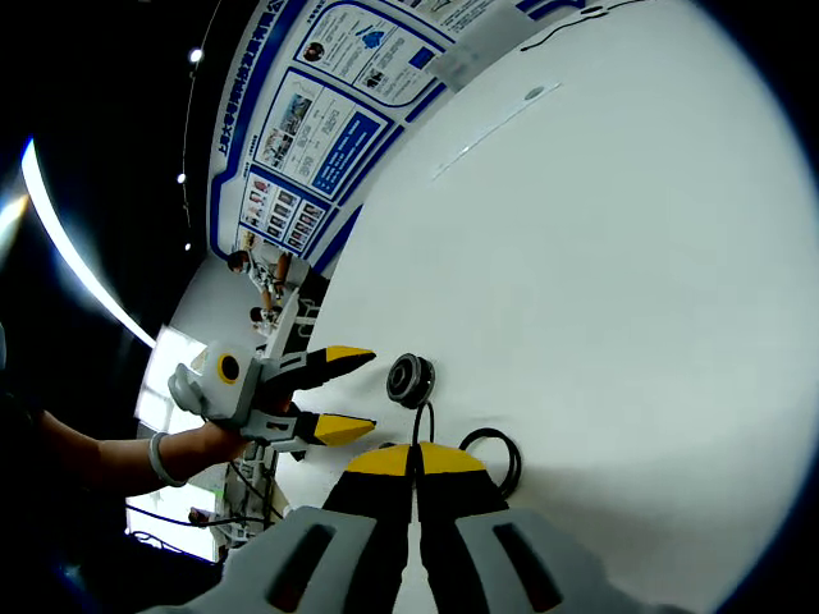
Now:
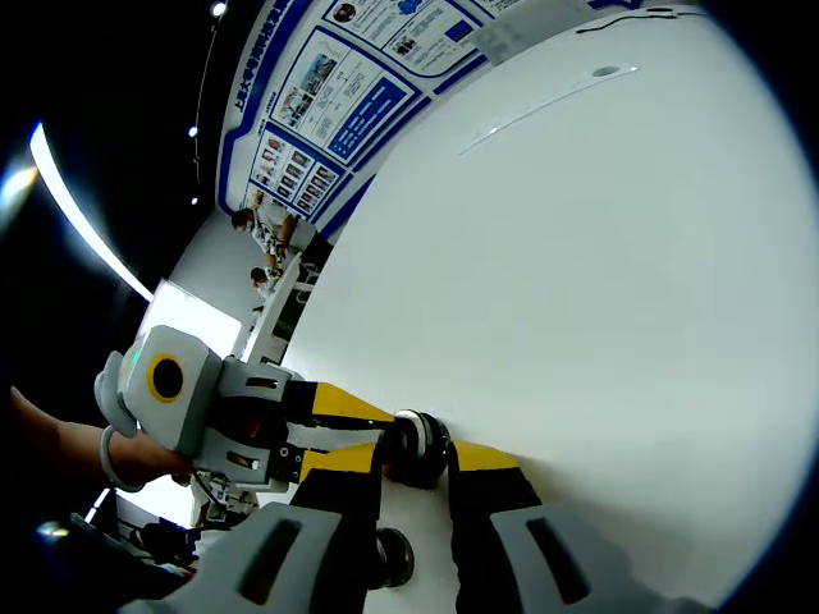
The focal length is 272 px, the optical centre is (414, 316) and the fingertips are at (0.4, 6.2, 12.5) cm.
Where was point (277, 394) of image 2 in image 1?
[302, 363]
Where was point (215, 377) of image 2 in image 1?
[258, 371]
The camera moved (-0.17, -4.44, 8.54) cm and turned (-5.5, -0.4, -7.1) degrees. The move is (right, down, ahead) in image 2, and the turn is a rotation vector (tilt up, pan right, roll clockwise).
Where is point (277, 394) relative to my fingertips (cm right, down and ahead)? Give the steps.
Same point in image 1: (302, 363)
Lens distortion: too large to triangulate
Depth ≈ 14.2 cm
Right of the camera ≈ -8.2 cm
Down from the camera ≈ 4.7 cm
Offset = (right, down, depth) − fingertips = (-8.2, 4.7, 14.2) − (0.4, 6.2, 12.5) = (-8.6, -1.5, 1.7) cm
If I closed now, would that point be between the fingertips? no
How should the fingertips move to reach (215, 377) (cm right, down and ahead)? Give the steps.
Same point in image 1: (258, 371)
Lens distortion: too large to triangulate
Depth ≈ 14.2 cm
Right of the camera ≈ -13.3 cm
Down from the camera ≈ 4.1 cm
Offset = (right, down, depth) − fingertips = (-13.3, 4.1, 14.2) − (0.4, 6.2, 12.5) = (-13.7, -2.1, 1.7) cm
If I closed now, would that point be between the fingertips? no
